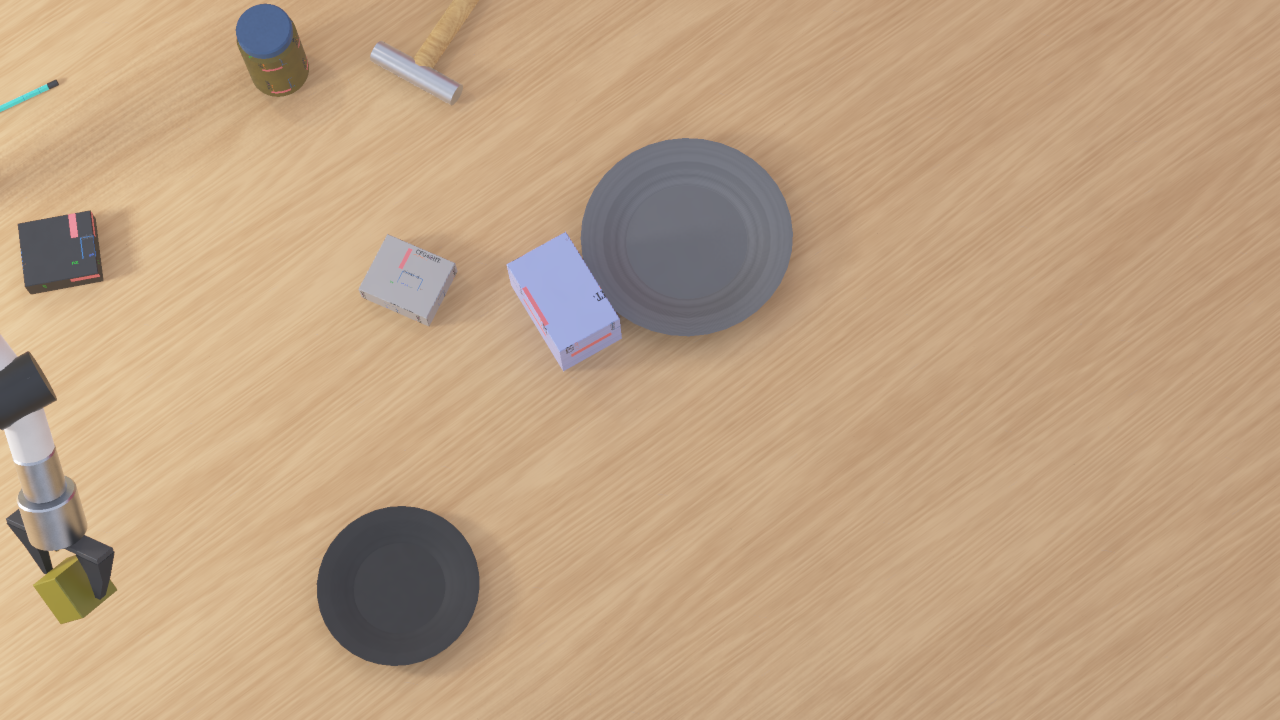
Are the camera and the hammer at pixel [428, 55] separated by more than 600 cm? Answer yes or no. Answer: no
Estimate the camera's range to the plate at pixel [398, 585]. Use centimeters. Answer: 263 cm
How far does the camera sit from the box at pixel [564, 301]? Use centimeters. Answer: 266 cm
Please report the distance between the lens and point [372, 543]. Use centimeters. Answer: 264 cm
